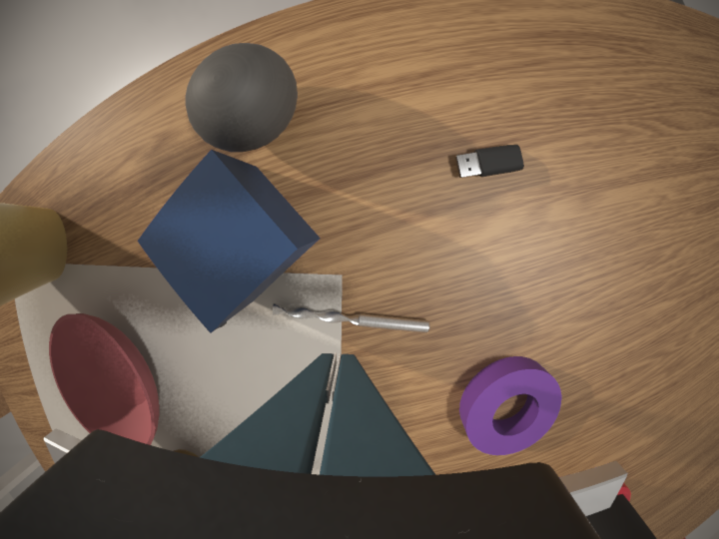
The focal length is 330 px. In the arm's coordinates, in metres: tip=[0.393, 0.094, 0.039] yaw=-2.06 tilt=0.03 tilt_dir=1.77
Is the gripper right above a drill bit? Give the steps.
Drill bit: at (357, 318)
Going straight down, the gripper lands at: (348, 318)
Error right in the image ~ 0.005 m
Error up in the image ~ -0.001 m
Image right, in the arm's axes = (cos(yaw), sin(yaw)) = (cos(-2.06), sin(-2.06)) = (-0.470, -0.883)
Image up, in the arm's axes = (-sin(yaw), cos(yaw)) = (0.883, -0.470)
Move = error right * image right + error up * image up = 0.005 * (-0.470, -0.883) + (-0.001) * (0.883, -0.470) = (-0.003, -0.004) m
New position = tip + move = (0.393, 0.094) + (-0.003, -0.004) = (0.390, 0.090) m
Distance to move = sqrt((-0.003)**2 + (-0.004)**2) = 0.005 m
Lined up (within 0.02 m)? 0.005 < 0.02, so yes
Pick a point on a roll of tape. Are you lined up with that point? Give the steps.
Roll of tape: at (501, 387)
Going straight down, the gripper lands at: (348, 318)
Error right in the image ~ 0.090 m
Error up in the image ~ -0.038 m
Image right, in the arm's axes = (cos(yaw), sin(yaw)) = (cos(-2.06), sin(-2.06)) = (-0.470, -0.883)
Image up, in the arm's axes = (-sin(yaw), cos(yaw)) = (0.883, -0.470)
Move = error right * image right + error up * image up = 0.090 * (-0.470, -0.883) + (-0.038) * (0.883, -0.470) = (-0.076, -0.062) m
New position = tip + move = (0.393, 0.094) + (-0.076, -0.062) = (0.317, 0.032) m
Distance to move = sqrt((-0.076)**2 + (-0.062)**2) = 0.098 m
Lined up (within 0.02 m)? 0.098 >= 0.02, so no
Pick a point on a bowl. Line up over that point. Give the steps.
Bowl: at (103, 377)
Going straight down, the gripper lands at: (348, 318)
Error right in the image ~ -0.202 m
Error up in the image ~ -0.068 m
Image right, in the arm's axes = (cos(yaw), sin(yaw)) = (cos(-2.06), sin(-2.06)) = (-0.470, -0.883)
Image up, in the arm's axes = (-sin(yaw), cos(yaw)) = (0.883, -0.470)
Move = error right * image right + error up * image up = -0.202 * (-0.470, -0.883) + (-0.068) * (0.883, -0.470) = (0.035, 0.210) m
New position = tip + move = (0.393, 0.094) + (0.035, 0.210) = (0.428, 0.304) m
Distance to move = sqrt(0.035**2 + 0.210**2) = 0.213 m
Lined up already (within 0.02 m)? 0.213 >= 0.02, so no
